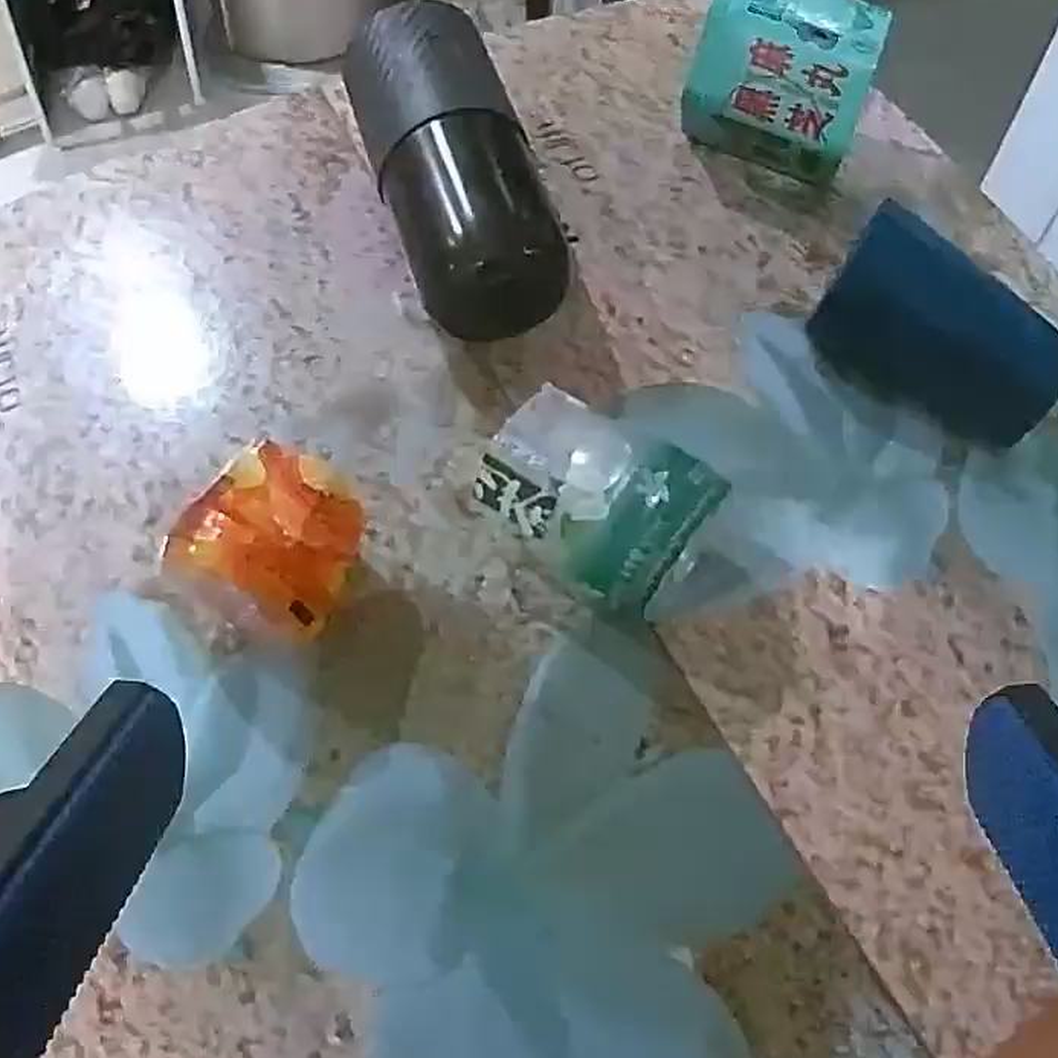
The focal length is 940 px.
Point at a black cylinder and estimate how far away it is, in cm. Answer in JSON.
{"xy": [457, 173], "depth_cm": 39.3}
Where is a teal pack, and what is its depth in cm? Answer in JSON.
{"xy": [785, 74], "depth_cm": 44.4}
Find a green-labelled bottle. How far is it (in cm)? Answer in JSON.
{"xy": [609, 509], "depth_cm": 32.3}
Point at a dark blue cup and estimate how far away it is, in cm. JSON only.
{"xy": [938, 333], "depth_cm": 39.0}
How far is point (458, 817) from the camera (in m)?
0.32
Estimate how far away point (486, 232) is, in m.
0.38
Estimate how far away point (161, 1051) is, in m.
0.25
